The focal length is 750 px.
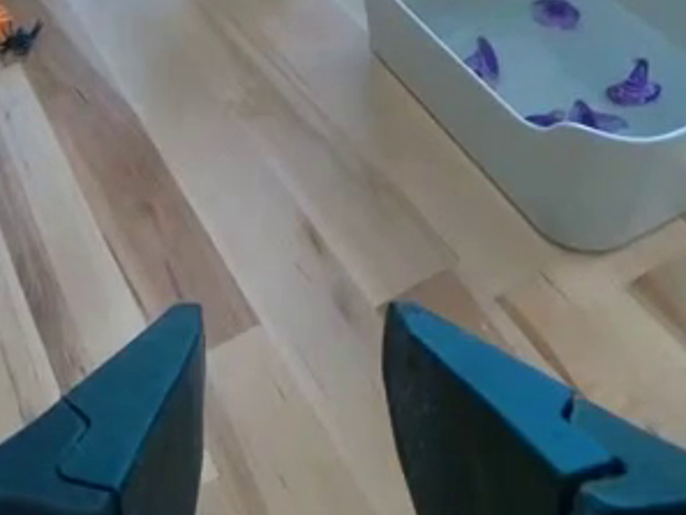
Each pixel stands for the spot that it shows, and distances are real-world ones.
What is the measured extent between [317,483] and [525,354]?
96 mm

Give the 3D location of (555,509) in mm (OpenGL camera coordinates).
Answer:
(17, -20, -66)

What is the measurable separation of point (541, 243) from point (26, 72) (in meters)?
0.296

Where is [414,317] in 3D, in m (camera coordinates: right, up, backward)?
(0.009, -0.008, -0.102)

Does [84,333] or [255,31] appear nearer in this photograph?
[84,333]

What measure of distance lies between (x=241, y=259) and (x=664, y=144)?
0.173 metres

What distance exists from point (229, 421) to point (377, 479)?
0.198 ft

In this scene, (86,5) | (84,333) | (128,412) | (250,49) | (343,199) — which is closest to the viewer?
(128,412)

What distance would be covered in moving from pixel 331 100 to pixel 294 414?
17.0cm

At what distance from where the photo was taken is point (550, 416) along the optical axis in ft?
0.248

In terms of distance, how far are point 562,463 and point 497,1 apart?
38.8 centimetres

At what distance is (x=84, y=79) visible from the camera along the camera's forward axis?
40.6 cm

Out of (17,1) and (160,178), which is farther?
(17,1)

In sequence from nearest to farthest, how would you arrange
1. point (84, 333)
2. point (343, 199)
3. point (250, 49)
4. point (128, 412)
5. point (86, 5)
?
1. point (128, 412)
2. point (84, 333)
3. point (343, 199)
4. point (250, 49)
5. point (86, 5)

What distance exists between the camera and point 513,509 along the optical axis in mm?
73

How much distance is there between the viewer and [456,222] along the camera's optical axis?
13.61 inches

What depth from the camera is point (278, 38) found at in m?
0.418

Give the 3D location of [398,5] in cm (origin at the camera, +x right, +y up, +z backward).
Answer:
(2.4, 11.6, -34.6)

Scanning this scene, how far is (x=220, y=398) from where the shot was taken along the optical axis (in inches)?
11.93

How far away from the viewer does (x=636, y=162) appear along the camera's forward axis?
277 mm

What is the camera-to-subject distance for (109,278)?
335 millimetres

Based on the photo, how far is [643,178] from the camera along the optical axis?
28.8cm

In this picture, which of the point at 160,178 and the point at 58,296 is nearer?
the point at 58,296
